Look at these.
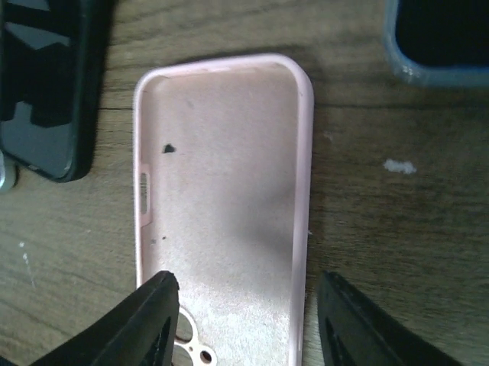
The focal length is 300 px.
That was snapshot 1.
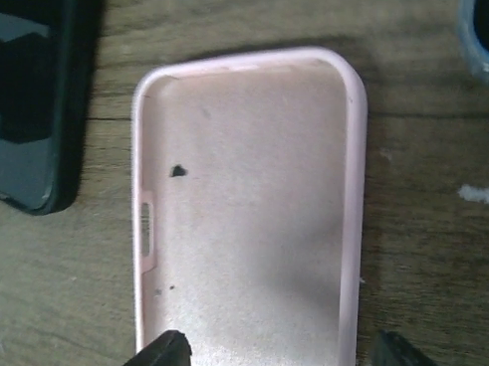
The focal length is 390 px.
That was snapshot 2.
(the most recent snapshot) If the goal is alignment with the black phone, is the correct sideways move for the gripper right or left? Left
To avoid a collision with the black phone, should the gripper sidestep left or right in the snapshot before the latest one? Right
